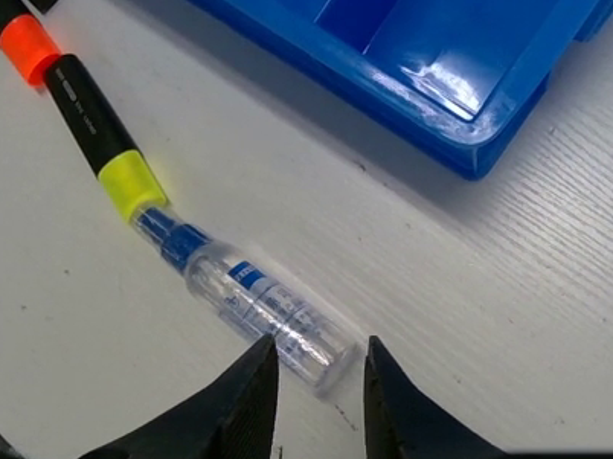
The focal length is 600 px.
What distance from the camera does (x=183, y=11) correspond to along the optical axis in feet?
1.120

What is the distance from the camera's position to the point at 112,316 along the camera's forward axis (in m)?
0.335

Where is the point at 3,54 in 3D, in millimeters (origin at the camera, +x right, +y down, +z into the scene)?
(-180, -104, 376)

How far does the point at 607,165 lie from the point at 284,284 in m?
0.164

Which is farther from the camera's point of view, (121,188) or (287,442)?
(121,188)

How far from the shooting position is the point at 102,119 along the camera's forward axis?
334mm

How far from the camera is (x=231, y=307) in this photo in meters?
0.285

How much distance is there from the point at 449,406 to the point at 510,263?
2.90 inches

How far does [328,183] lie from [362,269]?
4.7 cm

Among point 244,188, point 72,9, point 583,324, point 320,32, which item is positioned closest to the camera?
point 320,32

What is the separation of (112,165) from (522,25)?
21.8 centimetres

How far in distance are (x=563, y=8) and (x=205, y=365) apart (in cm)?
23.2

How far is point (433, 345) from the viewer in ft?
0.917

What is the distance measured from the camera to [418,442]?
0.079 metres

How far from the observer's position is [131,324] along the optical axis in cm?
33.1

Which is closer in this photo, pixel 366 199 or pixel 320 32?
pixel 320 32

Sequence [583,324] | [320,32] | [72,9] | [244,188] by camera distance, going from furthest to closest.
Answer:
[72,9] → [244,188] → [583,324] → [320,32]

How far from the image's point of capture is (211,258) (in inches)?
11.56

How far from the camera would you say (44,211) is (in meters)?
0.356

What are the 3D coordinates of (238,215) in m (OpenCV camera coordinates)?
(-0.035, -0.007, 0.318)

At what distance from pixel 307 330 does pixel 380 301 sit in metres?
0.042

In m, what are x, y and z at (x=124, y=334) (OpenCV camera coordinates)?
(-0.100, 0.058, 0.331)
